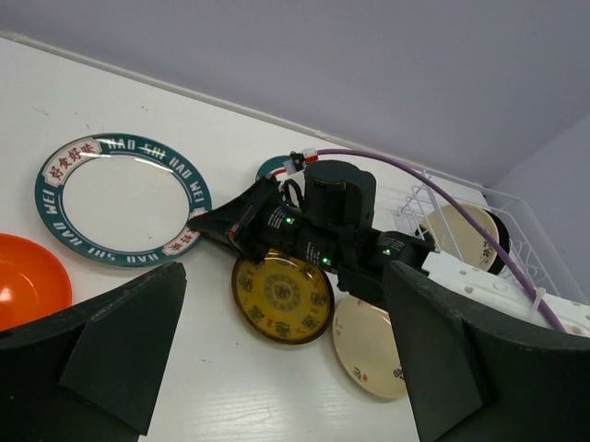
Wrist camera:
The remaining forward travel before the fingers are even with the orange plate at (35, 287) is 9.5 cm.
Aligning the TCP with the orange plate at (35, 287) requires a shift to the left.
